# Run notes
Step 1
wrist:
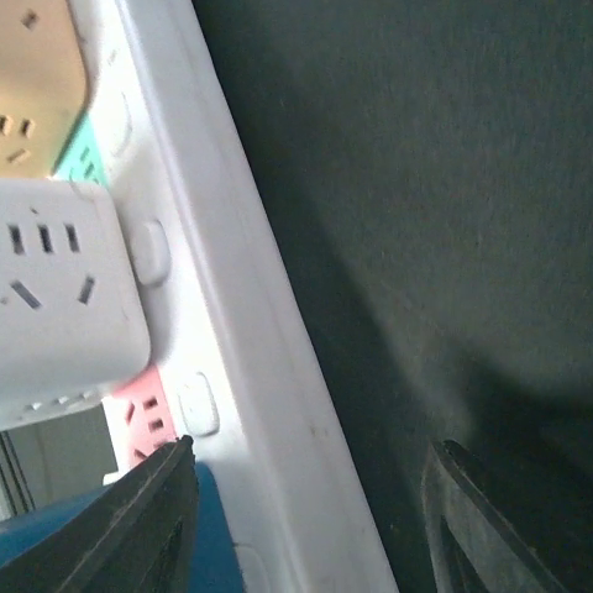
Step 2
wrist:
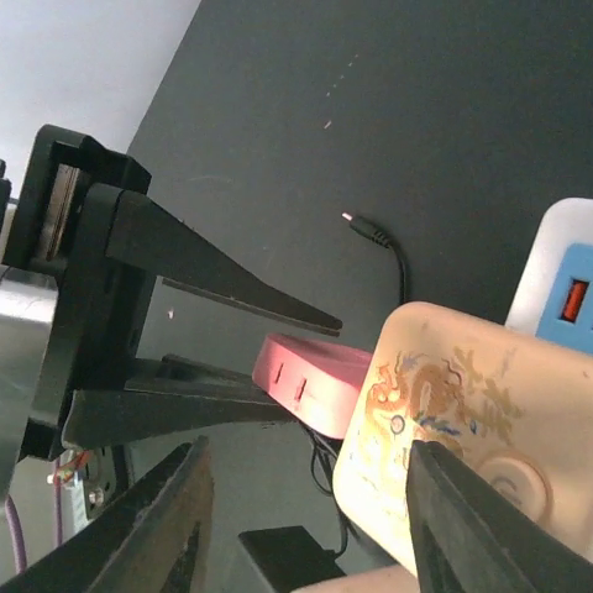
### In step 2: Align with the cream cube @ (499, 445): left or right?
right

